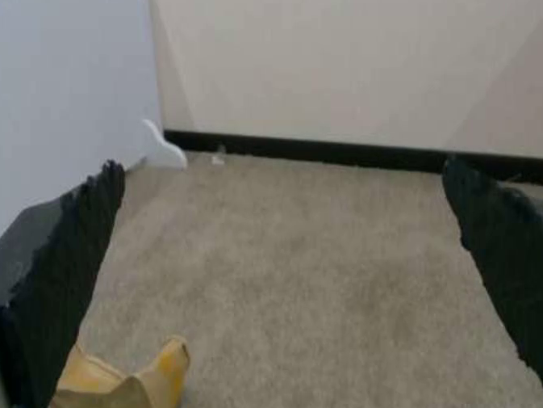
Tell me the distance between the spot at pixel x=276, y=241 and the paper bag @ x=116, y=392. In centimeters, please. 43.9
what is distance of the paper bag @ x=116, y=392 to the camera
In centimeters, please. 42.9
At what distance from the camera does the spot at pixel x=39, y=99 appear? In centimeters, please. 79.4
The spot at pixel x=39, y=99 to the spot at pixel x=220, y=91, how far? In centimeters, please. 50.1
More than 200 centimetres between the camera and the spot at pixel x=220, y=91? No.
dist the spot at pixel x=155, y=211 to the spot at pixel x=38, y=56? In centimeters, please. 35.2
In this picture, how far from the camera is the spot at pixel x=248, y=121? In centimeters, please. 116.1
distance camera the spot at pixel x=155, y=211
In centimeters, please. 93.7
